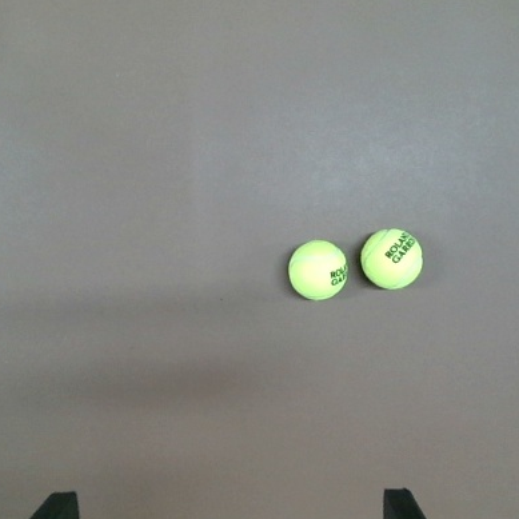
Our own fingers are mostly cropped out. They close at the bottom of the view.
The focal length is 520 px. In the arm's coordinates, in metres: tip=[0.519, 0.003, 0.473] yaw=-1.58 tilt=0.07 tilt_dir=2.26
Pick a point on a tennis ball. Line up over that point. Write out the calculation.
Tennis ball: pixel (318, 263)
Going straight down, the gripper lands at: (274, 297)
Gap right in the picture ≈ 0.052 m
Gap up in the picture ≈ 0.045 m
Picture right, in the arm's axes = (cos(yaw), sin(yaw)) = (cos(-1.58), sin(-1.58)) = (-0.009, -1.000)
Picture up, in the arm's axes = (-sin(yaw), cos(yaw)) = (1.000, -0.009)
Move = gap right · picture right + gap up · picture up = 0.052 · (-0.009, -1.000) + 0.045 · (1.000, -0.009) = (0.045, -0.052) m
New position = tip + move = (0.519, 0.003) + (0.045, -0.052) = (0.564, -0.049) m
Distance to move = √(0.045² + (-0.052)²) = 0.069 m
Already lined up (within 0.02 m)? 0.069 ≥ 0.02, so no
